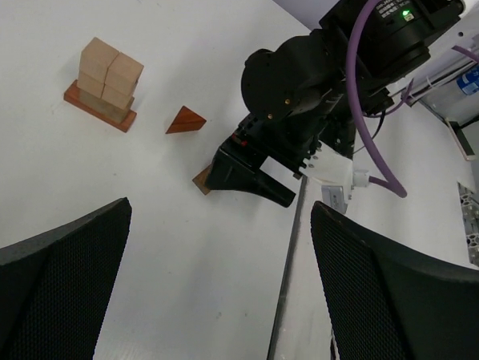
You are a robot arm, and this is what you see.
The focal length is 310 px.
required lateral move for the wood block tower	Left
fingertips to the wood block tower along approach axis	224 mm
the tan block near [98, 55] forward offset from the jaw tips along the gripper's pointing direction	226 mm
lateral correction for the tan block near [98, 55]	Left
